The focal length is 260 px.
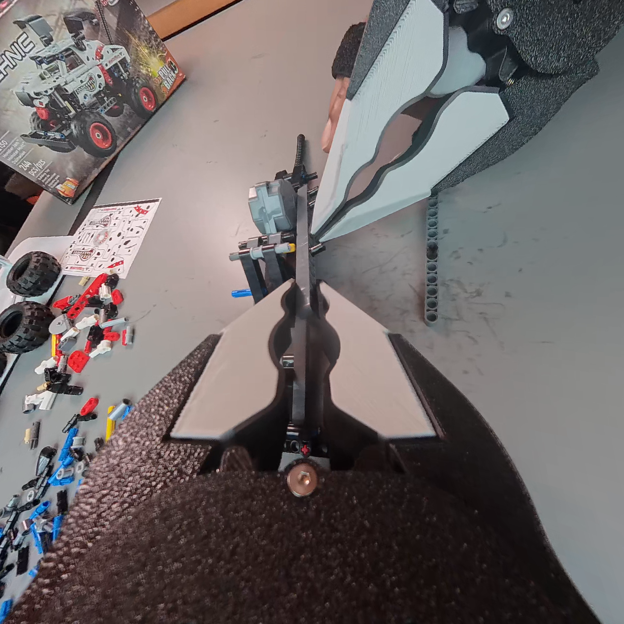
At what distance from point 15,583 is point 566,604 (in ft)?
1.07

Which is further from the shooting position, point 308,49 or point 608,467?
point 308,49

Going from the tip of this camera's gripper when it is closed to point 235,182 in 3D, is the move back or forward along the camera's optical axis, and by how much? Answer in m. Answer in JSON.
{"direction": "forward", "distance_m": 0.117}

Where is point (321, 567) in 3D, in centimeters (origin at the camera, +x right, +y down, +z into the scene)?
(0.2, 4.0, 4.1)

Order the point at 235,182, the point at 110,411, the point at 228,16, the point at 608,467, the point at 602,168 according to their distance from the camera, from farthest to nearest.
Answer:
the point at 228,16, the point at 235,182, the point at 110,411, the point at 602,168, the point at 608,467

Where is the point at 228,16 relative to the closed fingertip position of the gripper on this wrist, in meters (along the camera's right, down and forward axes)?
(-0.140, -0.482, 0.288)

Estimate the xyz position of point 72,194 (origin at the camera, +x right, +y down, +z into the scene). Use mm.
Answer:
(-344, -169, 376)

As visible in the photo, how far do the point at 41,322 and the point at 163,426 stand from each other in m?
0.32

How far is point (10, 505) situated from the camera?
20.8 centimetres

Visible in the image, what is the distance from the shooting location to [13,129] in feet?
1.02

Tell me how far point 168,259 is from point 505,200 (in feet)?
0.93

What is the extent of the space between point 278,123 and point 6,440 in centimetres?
41.2

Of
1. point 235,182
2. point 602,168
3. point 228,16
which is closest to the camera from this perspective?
point 602,168

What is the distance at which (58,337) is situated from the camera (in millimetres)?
273

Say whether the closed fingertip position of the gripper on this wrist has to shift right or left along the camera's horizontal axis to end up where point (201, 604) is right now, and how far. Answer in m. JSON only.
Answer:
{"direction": "left", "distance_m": 0.016}

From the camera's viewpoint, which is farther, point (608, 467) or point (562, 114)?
point (562, 114)

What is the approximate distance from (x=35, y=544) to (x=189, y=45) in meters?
0.69

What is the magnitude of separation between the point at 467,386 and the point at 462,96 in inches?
5.33

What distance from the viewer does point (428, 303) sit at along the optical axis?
0.15 metres

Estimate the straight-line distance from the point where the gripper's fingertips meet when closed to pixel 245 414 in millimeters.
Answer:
95

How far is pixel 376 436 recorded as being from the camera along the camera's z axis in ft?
0.21

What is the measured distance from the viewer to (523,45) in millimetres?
102

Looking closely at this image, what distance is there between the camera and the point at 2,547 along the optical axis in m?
0.20

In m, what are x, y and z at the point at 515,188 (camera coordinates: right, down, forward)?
(0.129, -0.078, 0.166)

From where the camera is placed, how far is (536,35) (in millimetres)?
100

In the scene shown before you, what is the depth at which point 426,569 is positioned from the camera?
0.135ft

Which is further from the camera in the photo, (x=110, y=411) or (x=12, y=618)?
(x=110, y=411)
